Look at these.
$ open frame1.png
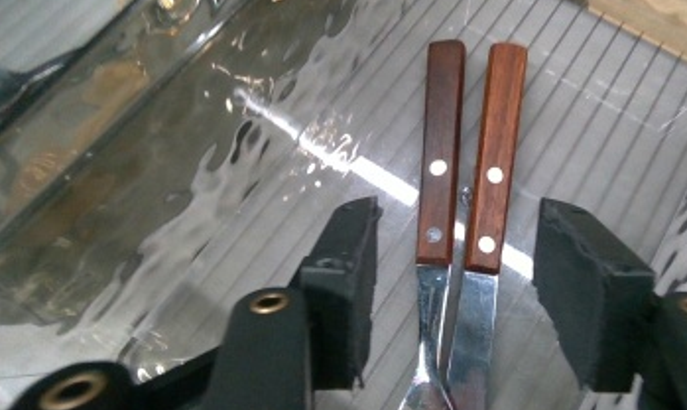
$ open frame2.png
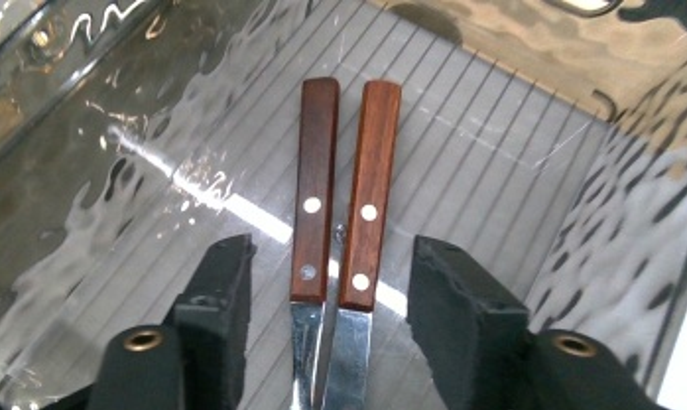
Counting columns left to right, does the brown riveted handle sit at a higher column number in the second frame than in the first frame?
no
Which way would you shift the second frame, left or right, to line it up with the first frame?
right
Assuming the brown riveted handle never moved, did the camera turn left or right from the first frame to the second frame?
right
